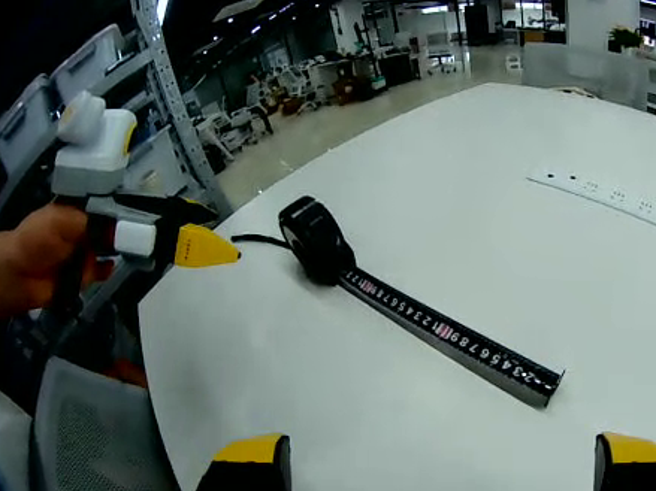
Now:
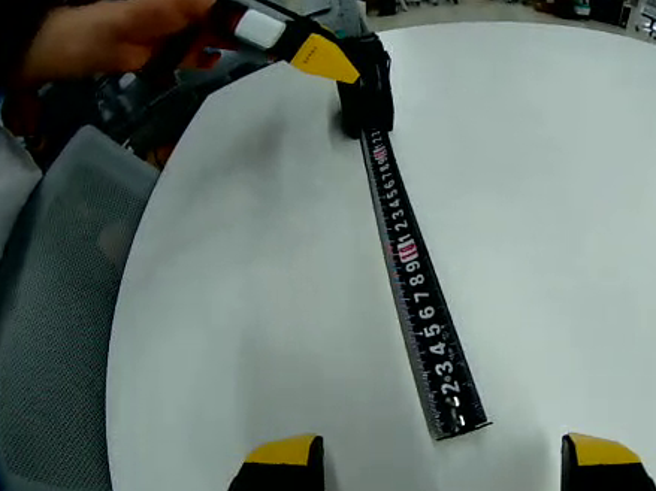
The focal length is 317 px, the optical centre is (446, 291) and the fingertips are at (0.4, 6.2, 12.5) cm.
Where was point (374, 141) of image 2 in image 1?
[353, 280]
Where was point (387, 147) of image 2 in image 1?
[369, 278]
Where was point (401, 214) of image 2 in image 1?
[420, 314]
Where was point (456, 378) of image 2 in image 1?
[528, 370]
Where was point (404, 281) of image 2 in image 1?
[457, 347]
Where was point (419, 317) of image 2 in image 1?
[482, 358]
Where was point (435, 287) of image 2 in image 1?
[480, 337]
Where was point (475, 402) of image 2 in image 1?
[547, 373]
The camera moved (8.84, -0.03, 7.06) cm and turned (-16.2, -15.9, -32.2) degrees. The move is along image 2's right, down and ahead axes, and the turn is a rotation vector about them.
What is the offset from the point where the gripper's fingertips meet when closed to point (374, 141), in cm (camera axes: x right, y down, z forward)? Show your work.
Same point in image 1: (353, 280)
Lens distortion: large, but it has little effect on this depth
Without the rotation = (353, 280) rotated by (16.2, 15.9, 32.2) degrees = (483, 167)
Shift in x = 483 - 374 = 109 px
Pixels from centre = 483 - 446 = 37 px
Depth = (focal length * move right - pixels from centre * move ahead) / shift = (317 * 8.84 - 37 * 7.06) / 109 = (2802.28 - 261.22) / 109 = 2541.06 / 109 = 23.3 cm
Right of the camera: about -5.9 cm
Down from the camera: about -12.2 cm
Offset = (right, down, depth) - fingertips = (-5.9, -12.2, 23.3) - (0.4, 6.2, 12.5) = (-6.3, -18.4, 10.8) cm
Between the fingers? no
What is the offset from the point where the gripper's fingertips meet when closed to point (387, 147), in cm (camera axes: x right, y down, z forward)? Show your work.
Same point in image 1: (369, 278)
Lens distortion: large, but it has little effect on this depth
Without the rotation = (369, 278) rotated by (16.2, 15.9, 32.2) degrees = (498, 173)
Shift in x = 498 - 387 = 111 px
Pixels from centre = 498 - 446 = 52 px
Depth = (focal length * move right - pixels from centre * move ahead) / shift = (317 * 8.84 - 52 * 7.06) / 111 = (2802.28 - 367.12) / 111 = 2435.16 / 111 = 21.9 cm
Right of the camera: about -4.5 cm
Down from the camera: about -10.9 cm
Offset = (right, down, depth) - fingertips = (-4.5, -10.9, 21.9) - (0.4, 6.2, 12.5) = (-4.9, -17.1, 9.4) cm
Between the fingers? no
